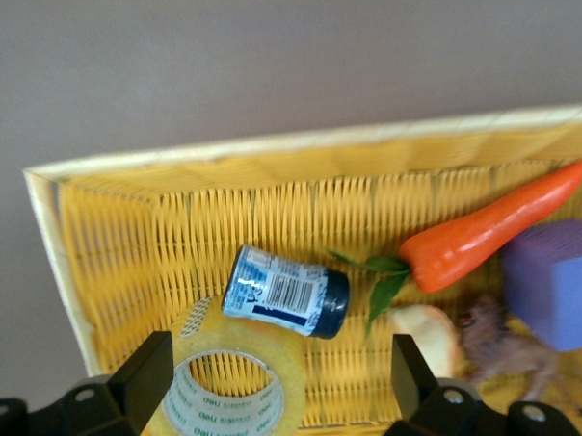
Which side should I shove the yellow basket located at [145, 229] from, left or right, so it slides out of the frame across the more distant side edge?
left

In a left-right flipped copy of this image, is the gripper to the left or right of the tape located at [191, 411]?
left

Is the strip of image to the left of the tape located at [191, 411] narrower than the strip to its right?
yes

